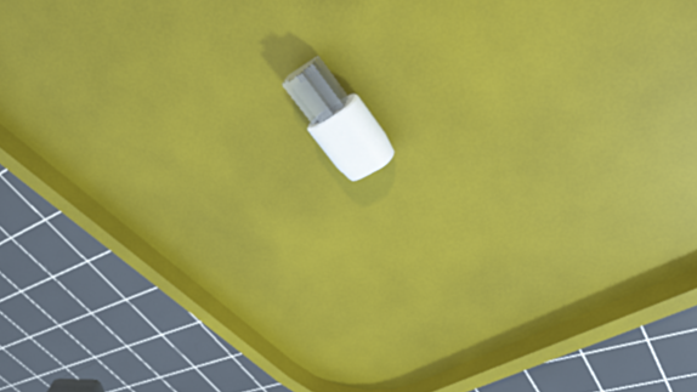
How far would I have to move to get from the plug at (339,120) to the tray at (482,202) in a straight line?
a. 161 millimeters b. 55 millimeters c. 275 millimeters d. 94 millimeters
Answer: b
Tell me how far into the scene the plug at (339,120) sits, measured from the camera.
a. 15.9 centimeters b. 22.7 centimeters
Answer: a
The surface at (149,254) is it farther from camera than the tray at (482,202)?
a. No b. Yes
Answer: b
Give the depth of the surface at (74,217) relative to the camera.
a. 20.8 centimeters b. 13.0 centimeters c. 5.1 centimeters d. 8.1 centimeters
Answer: a
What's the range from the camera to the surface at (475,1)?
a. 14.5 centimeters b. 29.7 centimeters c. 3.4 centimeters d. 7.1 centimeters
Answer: a
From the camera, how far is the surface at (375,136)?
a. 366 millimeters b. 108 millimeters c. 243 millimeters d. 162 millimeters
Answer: d
